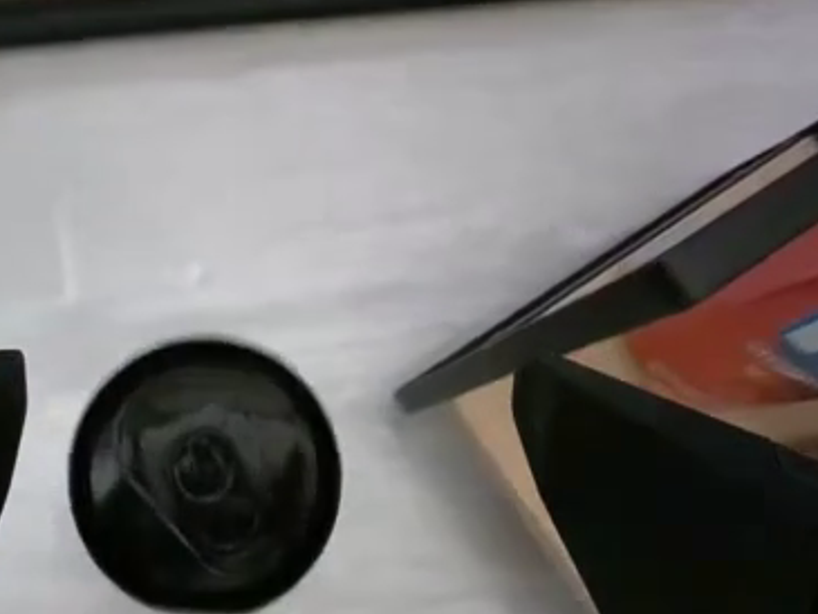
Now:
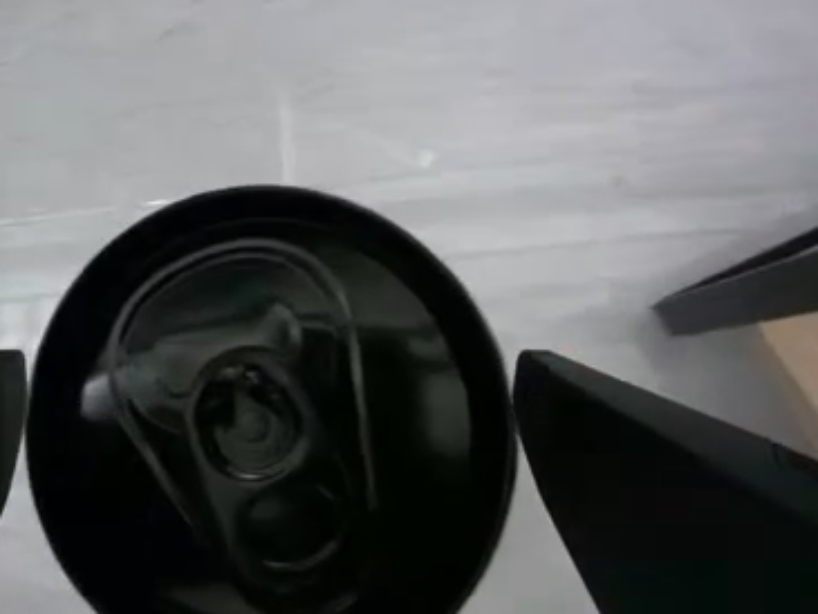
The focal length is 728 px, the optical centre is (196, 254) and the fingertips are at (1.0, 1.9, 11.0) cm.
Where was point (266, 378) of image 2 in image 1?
[210, 443]
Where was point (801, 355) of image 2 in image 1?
[476, 421]
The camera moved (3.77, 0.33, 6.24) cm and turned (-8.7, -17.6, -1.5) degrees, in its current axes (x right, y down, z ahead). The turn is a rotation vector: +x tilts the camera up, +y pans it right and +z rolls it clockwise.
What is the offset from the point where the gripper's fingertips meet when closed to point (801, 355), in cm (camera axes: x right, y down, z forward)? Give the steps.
Same point in image 1: (476, 421)
Lens distortion: small, but the shift is too small to rely on once the turn is undone
Estimated depth ≈ 16.0 cm
Right of the camera ≈ 13.5 cm
Down from the camera ≈ 2.3 cm
From the fingertips = (right, down, depth) - fingertips = (13.5, 2.3, 16.0) - (1.0, 1.9, 11.0) = (12.5, 0.4, 5.0) cm
Would the fingertips close on that exact spot? no
